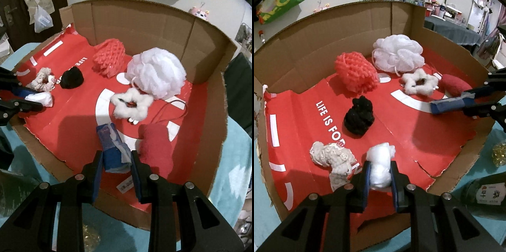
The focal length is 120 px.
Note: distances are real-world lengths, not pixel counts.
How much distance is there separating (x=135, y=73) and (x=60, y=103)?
0.134 m

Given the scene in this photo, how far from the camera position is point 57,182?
0.131m

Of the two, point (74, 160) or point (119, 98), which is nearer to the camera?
point (74, 160)

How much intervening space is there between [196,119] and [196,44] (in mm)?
133

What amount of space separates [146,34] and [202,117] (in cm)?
18.0

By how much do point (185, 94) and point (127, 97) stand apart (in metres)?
0.118

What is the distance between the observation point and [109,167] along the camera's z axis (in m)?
0.107

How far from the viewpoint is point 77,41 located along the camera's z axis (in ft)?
0.759

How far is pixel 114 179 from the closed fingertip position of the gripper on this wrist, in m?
0.033

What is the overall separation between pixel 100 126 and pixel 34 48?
236 mm

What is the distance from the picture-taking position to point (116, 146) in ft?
0.392

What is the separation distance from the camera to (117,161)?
0.353ft

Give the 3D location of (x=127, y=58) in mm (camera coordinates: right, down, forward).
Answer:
(6, -148, 236)

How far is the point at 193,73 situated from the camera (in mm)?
198

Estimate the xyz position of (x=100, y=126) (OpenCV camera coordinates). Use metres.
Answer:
(-0.032, 0.001, 0.148)

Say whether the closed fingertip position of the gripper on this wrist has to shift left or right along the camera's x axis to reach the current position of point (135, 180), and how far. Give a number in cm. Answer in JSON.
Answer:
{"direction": "right", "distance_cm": 1.8}

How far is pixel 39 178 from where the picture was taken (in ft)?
0.425

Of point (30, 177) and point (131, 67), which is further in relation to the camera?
point (131, 67)

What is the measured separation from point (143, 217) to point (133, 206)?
0.022 meters

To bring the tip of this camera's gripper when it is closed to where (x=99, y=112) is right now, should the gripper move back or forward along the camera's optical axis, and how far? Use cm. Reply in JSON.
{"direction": "forward", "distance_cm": 4.5}

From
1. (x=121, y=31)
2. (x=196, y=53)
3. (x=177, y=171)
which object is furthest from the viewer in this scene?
(x=121, y=31)

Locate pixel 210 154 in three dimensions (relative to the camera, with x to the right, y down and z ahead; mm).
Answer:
(89, 30, 100)

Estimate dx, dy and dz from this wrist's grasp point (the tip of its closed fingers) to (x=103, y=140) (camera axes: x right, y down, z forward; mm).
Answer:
(-15, -17, 1)

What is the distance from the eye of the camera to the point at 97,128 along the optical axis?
15.0 centimetres

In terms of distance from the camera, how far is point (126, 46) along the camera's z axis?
0.225m

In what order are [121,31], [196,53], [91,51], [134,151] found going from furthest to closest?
[91,51] → [121,31] → [196,53] → [134,151]

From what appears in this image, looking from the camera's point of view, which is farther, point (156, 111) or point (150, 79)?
point (156, 111)
